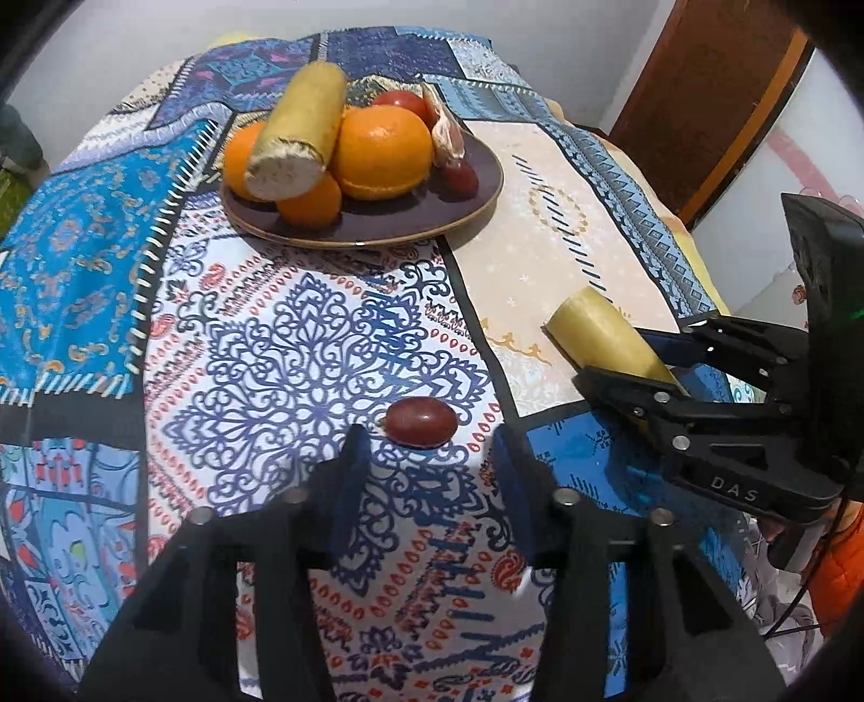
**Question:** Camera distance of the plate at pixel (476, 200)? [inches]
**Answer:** About 7.3 in

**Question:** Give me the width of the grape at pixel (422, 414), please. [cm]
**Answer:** About 2.0 cm

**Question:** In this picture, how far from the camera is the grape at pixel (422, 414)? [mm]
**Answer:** About 123 mm

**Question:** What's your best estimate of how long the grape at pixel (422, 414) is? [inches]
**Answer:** About 1.2 in

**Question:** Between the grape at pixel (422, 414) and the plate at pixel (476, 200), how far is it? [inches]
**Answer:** About 5.3 in

